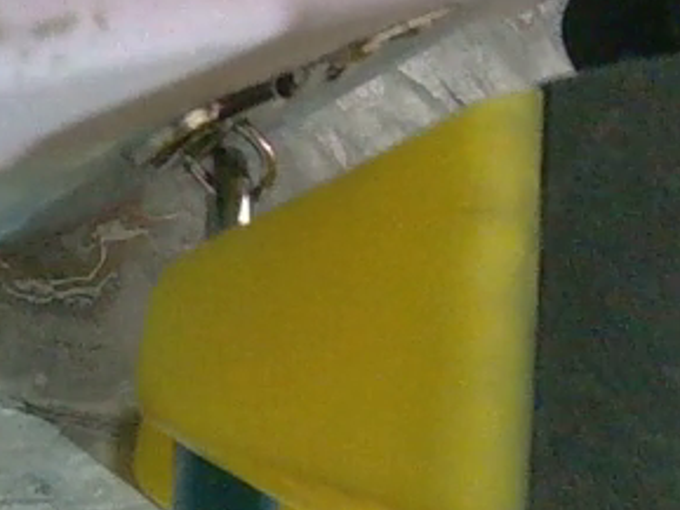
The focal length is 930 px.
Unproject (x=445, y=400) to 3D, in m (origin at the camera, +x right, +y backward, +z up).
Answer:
(0.007, -0.063, -0.010)

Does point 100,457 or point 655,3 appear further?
point 655,3

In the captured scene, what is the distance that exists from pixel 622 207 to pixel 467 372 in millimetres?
16

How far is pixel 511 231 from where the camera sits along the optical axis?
6.7cm

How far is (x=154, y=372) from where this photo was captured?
8.1cm

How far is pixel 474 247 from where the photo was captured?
0.07 meters

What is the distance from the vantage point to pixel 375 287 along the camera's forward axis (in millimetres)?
71

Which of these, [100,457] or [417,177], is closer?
[417,177]

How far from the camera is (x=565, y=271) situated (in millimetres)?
66

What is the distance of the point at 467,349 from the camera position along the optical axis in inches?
2.53

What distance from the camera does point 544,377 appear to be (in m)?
0.06

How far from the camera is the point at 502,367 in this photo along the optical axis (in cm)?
6.4

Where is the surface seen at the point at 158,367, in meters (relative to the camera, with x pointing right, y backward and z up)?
(-0.016, -0.081, -0.010)

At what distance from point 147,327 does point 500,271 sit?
0.03m

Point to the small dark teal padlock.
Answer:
(220, 485)

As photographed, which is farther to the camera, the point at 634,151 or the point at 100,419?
the point at 100,419

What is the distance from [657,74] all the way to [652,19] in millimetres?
93
